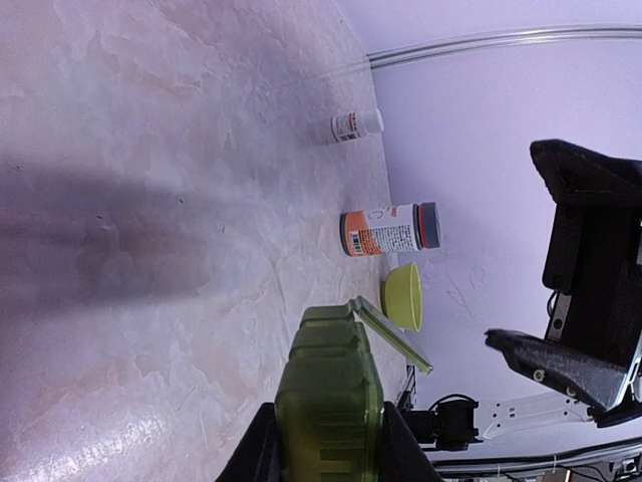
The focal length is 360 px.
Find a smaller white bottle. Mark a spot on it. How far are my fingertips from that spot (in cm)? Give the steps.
Where the fingertips would meet: pixel (326, 417), depth ≈ 9.4 cm
Smaller white bottle: pixel (355, 125), depth ≈ 40.9 cm
Forward = object depth - fingertip depth = 40.9 - 9.4 = 31.5 cm
Right of the fingertips ≈ 3.9 cm
Down from the fingertips ≈ -19.0 cm
Straight-line distance = sqrt(forward^2 + right^2 + down^2) = sqrt(31.5^2 + 3.9^2 + (-19.0)^2) = 37.0 cm
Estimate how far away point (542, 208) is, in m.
0.67
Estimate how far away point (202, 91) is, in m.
0.20
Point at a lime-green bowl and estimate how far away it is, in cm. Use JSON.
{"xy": [402, 286], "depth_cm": 52.0}
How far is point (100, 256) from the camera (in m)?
0.13
